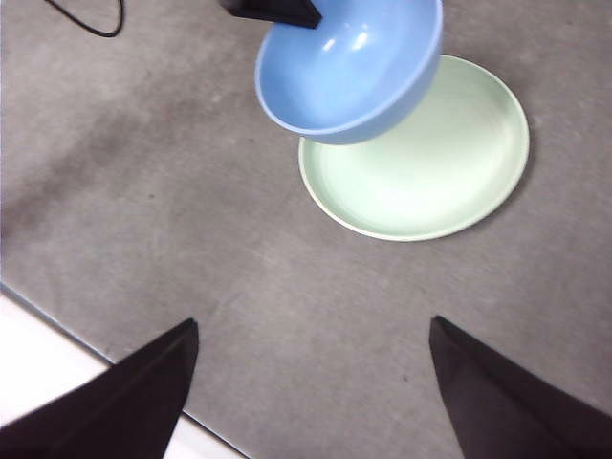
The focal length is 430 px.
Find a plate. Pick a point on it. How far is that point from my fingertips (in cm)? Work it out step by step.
Where the fingertips would meet: at (317, 331), depth ≈ 12.3 cm
Plate: at (419, 182), depth ≈ 39.2 cm
Forward = object depth - fingertip depth = 39.2 - 12.3 = 26.9 cm
Right of the fingertips ≈ 9.5 cm
Down from the fingertips ≈ -7.2 cm
Straight-line distance = √(forward² + right² + down²) = √(26.9² + 9.5² + (-7.2)²) = 29.4 cm
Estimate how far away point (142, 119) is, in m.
0.510
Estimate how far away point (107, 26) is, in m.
0.600
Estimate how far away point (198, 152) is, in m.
0.470
